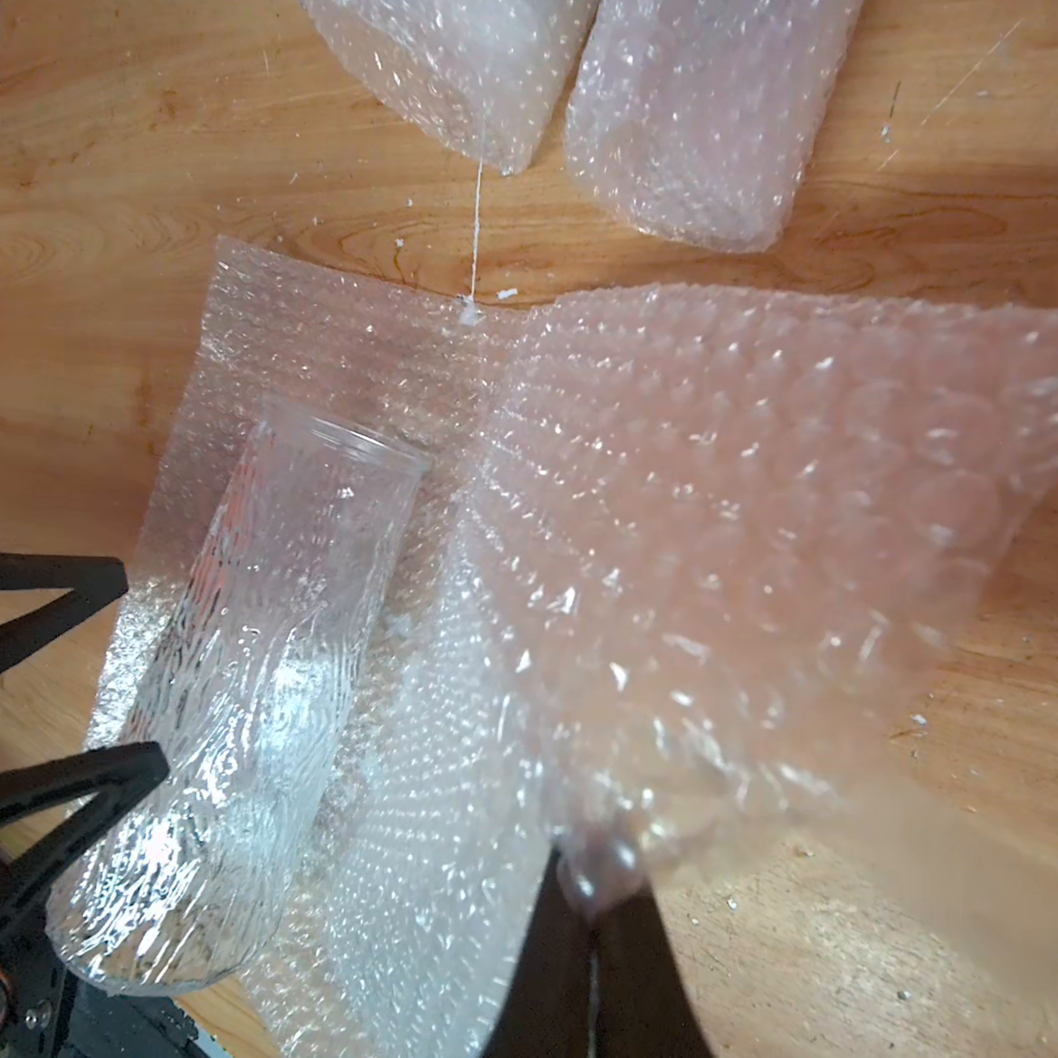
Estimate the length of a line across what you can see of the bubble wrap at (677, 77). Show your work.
Physical span ≈ 7.6 cm
Edges: (584, 49), (821, 121)
Span in the image = √((821 − 584)² + (121 − 49)²) = 248 px
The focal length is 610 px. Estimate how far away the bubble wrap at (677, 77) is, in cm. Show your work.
Depth = focal length × physical span ÷ span in the image = 610 × 7.6 ÷ 248 = 18.7 cm
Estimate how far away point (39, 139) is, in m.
0.472
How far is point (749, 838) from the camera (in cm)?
19.7
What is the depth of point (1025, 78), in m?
0.187
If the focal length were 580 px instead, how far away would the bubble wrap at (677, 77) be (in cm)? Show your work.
Depth = focal length × physical span ÷ span in the image = 580 × 7.6 ÷ 248 = 17.8 cm
